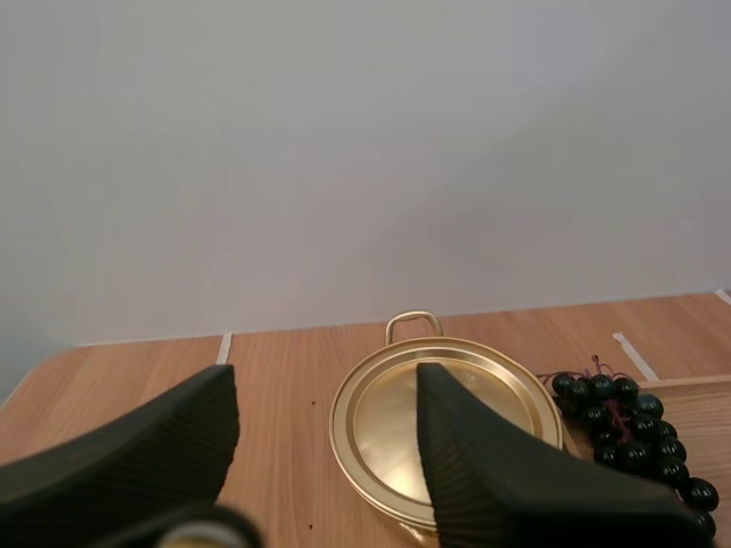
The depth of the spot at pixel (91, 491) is 6 cm.
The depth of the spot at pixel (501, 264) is 50 cm.
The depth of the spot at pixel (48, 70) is 35 cm.
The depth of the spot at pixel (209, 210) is 44 cm.
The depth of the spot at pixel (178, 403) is 9 cm.
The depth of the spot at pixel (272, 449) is 40 cm.
